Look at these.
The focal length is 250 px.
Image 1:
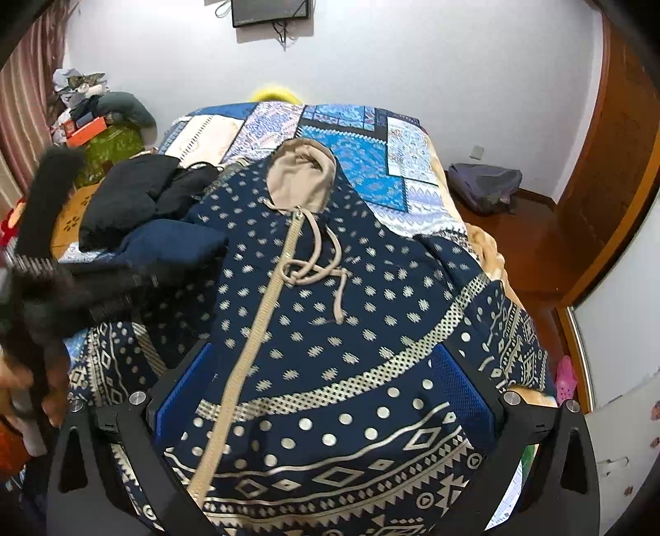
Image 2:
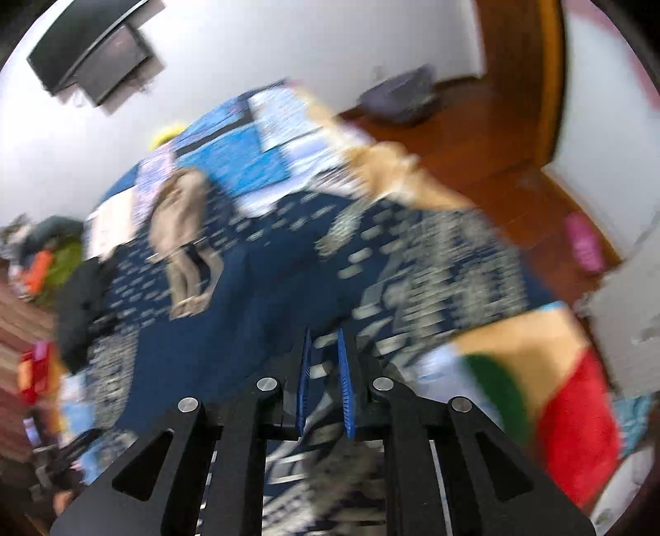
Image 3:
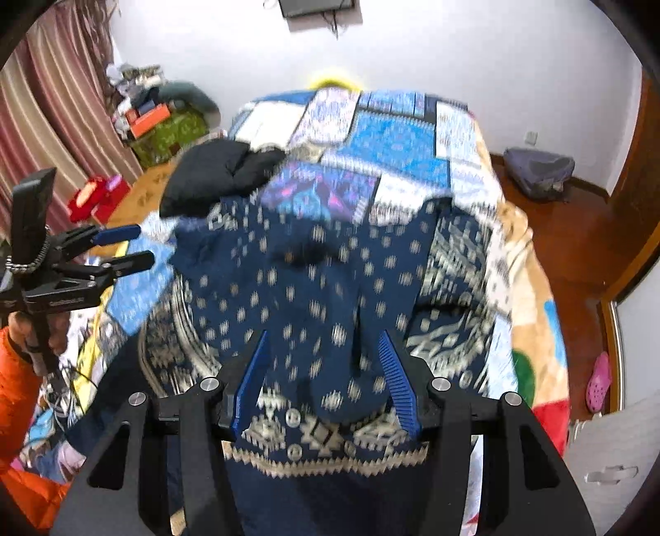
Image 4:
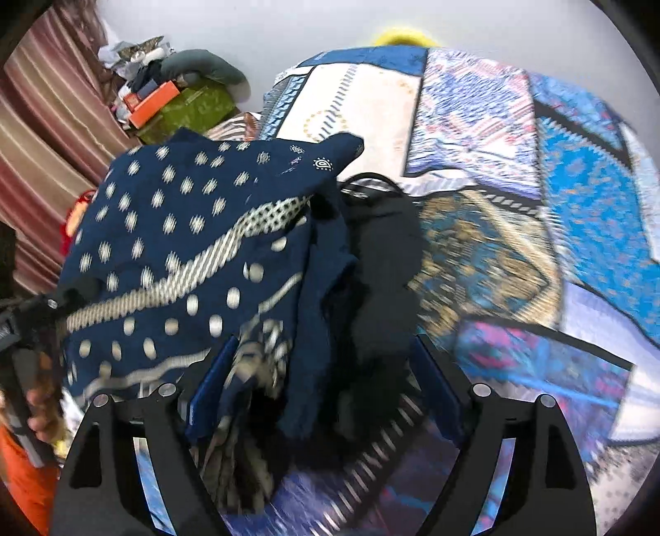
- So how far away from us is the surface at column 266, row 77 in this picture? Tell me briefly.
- It's roughly 107 cm from the lens.
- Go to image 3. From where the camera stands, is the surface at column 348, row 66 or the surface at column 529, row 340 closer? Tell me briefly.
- The surface at column 529, row 340 is nearer.
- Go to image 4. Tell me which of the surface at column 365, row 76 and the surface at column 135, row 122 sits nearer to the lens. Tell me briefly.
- the surface at column 365, row 76
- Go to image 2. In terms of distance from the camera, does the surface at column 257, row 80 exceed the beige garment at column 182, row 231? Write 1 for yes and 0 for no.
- 1
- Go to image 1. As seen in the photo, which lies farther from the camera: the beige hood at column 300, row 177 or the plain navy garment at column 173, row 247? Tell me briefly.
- The beige hood is deeper.
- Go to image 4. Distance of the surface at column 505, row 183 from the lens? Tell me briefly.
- Depth: 15 cm.
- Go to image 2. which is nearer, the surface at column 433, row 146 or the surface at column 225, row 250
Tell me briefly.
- The surface at column 225, row 250.
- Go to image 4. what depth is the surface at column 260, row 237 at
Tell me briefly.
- About 14 cm.
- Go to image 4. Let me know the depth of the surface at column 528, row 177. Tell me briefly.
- Depth: 15 cm.
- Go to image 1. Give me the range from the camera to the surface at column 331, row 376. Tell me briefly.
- The camera is 18 cm from the surface at column 331, row 376.
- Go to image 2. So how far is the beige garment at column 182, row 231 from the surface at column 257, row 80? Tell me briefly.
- Roughly 120 cm.
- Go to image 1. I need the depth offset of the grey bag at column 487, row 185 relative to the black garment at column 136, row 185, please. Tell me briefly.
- Around 74 cm, I think.
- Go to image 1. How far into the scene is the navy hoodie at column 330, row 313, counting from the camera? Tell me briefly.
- I'd estimate 24 cm.
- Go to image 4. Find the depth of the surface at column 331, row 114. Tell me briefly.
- About 26 cm from the camera.
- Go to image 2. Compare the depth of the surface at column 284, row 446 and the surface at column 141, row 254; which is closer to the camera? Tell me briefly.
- The surface at column 284, row 446, I think.
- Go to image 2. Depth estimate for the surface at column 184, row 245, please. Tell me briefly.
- Around 30 cm.
